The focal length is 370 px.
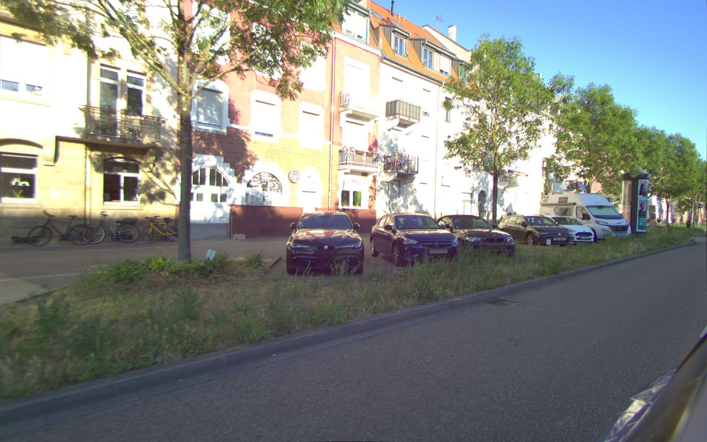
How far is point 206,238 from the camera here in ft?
54.1

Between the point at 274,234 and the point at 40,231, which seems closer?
the point at 40,231

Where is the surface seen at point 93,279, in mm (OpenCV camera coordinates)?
(-4499, 1058, 6451)

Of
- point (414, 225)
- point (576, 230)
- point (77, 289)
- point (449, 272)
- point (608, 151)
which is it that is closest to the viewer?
point (77, 289)

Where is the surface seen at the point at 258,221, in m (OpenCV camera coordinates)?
(-4.45, 0.22, 18.07)

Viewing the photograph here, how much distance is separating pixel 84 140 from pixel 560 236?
1937 centimetres

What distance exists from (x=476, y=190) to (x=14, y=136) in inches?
1135

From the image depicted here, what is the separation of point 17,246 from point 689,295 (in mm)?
18181

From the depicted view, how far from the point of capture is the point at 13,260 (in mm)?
9499

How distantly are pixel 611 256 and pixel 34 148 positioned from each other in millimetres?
20070

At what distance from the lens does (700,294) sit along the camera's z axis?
23.9 feet

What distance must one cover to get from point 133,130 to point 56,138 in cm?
239

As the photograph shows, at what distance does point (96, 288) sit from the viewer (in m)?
5.82

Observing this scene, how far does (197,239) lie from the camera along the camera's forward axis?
15.8m

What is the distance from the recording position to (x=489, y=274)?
805cm

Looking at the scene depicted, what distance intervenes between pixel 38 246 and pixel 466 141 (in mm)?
17384

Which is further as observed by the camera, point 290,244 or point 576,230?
point 576,230

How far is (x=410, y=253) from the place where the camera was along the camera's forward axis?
8.51 m

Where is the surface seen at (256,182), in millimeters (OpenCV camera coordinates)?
(-4616, -1641, 18327)

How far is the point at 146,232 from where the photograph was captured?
1452 cm

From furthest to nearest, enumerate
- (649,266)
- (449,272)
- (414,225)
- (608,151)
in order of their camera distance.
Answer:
(608,151), (649,266), (414,225), (449,272)

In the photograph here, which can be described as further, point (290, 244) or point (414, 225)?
point (414, 225)

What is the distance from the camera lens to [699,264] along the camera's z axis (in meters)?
11.7
